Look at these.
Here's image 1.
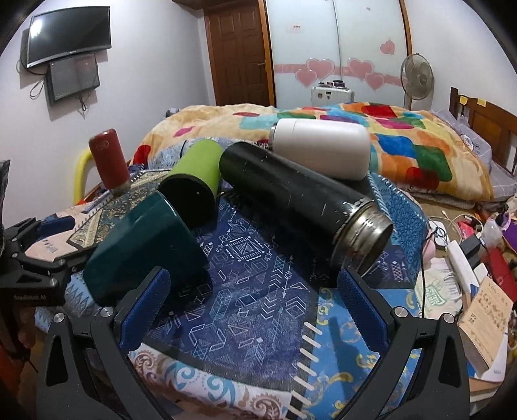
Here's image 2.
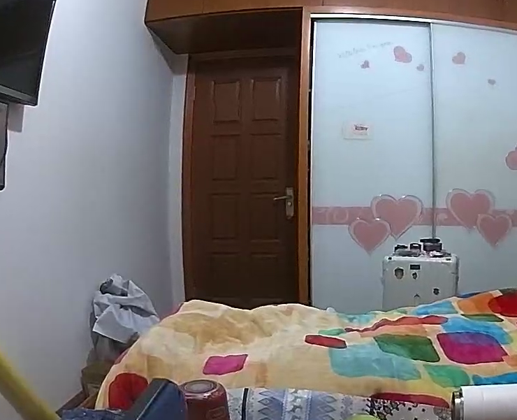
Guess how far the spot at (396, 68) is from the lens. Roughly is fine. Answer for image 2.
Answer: 228 cm
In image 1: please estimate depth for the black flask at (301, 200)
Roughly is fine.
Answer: 14 cm
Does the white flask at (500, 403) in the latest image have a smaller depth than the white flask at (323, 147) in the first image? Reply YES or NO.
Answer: NO
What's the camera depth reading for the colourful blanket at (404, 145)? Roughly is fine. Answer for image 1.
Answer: 51 cm
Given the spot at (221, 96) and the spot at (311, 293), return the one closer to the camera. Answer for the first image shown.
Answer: the spot at (311, 293)
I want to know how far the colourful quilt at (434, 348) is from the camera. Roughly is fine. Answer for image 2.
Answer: 88 cm
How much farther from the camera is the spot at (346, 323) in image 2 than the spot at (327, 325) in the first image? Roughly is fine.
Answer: 112 cm
